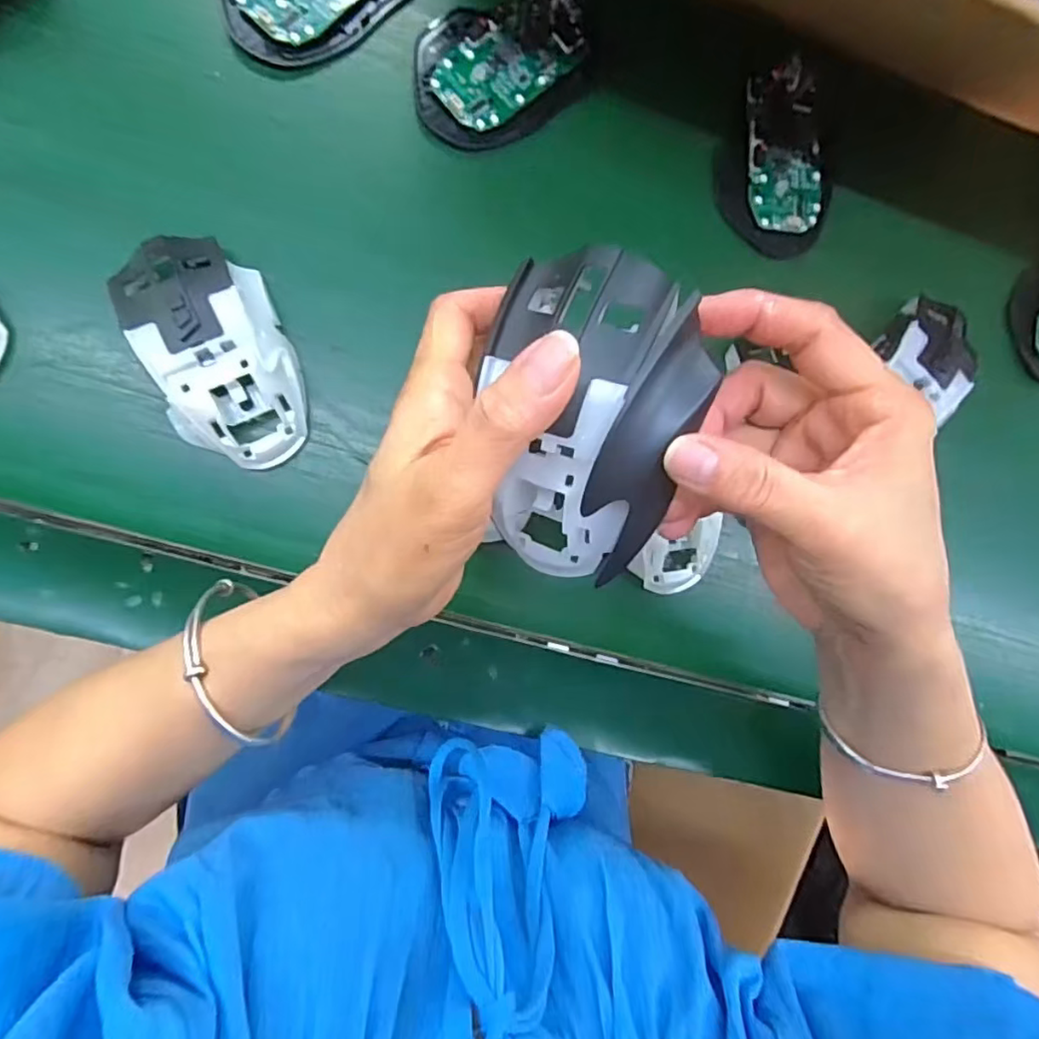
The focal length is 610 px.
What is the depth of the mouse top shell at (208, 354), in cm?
29.5
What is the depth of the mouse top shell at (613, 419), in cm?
21.0
